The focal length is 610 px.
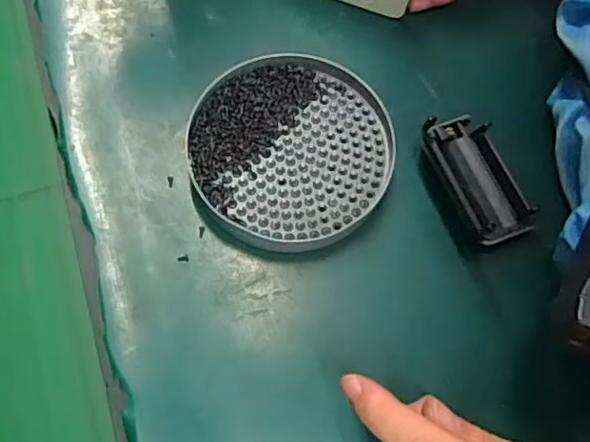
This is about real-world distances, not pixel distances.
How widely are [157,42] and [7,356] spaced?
20.9 cm

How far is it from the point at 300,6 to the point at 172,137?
0.125 m

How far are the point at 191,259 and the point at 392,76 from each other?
168 millimetres

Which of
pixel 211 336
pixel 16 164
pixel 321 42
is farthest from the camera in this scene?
pixel 321 42

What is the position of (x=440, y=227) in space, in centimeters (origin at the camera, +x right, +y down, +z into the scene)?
(8.2, 0.4, 35.0)

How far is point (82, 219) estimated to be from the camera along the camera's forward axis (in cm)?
32.8

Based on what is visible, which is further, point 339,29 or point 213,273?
point 339,29

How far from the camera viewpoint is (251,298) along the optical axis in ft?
1.070

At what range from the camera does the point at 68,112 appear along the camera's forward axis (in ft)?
1.150

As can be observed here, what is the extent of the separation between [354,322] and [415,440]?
90 mm

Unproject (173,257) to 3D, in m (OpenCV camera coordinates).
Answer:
(-0.067, 0.020, 0.329)

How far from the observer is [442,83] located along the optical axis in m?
0.380

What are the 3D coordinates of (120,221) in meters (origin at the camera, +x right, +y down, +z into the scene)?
(-0.097, 0.000, 0.332)

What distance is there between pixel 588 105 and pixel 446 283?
4.61 inches

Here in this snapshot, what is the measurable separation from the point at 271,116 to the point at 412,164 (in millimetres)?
87

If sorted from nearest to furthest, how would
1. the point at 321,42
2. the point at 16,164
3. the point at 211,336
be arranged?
1. the point at 211,336
2. the point at 16,164
3. the point at 321,42

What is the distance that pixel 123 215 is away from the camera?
0.333 meters

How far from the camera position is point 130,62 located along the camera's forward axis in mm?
371

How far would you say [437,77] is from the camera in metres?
0.381

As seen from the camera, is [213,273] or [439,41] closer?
[213,273]

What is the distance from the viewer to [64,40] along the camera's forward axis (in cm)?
36.7

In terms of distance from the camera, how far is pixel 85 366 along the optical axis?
0.318 metres

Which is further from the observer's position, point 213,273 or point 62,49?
point 62,49
